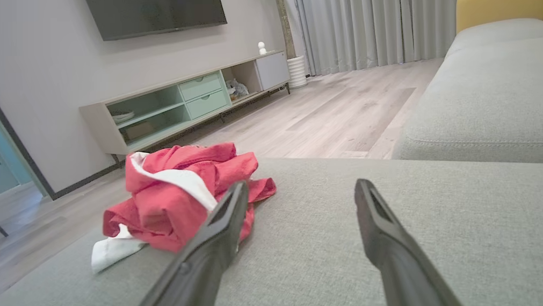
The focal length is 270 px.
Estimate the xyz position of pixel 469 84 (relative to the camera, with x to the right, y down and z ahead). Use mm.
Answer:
(518, -182, 651)

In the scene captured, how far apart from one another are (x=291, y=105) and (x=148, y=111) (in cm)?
124.7

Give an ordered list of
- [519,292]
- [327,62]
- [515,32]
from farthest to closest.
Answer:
[327,62] > [515,32] > [519,292]

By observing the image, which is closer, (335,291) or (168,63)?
(335,291)

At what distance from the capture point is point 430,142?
0.502m

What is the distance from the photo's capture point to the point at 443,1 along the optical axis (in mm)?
2767

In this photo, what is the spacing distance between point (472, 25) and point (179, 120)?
2603 millimetres

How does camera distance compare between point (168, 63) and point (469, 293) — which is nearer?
point (469, 293)

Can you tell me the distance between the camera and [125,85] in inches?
86.56

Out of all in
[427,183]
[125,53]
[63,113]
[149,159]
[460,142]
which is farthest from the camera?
[125,53]

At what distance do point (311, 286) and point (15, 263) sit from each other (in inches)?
64.97

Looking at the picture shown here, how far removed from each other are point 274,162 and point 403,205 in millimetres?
287

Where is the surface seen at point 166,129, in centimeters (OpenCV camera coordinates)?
(-81.3, -18.1, 217.4)

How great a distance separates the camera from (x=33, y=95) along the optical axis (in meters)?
1.790

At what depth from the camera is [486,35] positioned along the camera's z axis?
142.8 cm

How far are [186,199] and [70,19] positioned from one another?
230.2 centimetres

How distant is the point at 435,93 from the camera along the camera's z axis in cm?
69.5

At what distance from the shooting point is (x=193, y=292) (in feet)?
0.212

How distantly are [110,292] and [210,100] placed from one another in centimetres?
217.8

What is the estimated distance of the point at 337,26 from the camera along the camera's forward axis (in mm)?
3571

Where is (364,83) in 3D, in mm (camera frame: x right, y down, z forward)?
(957, -710, 2673)

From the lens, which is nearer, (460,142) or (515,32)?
(460,142)

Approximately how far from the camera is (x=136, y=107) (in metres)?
2.180
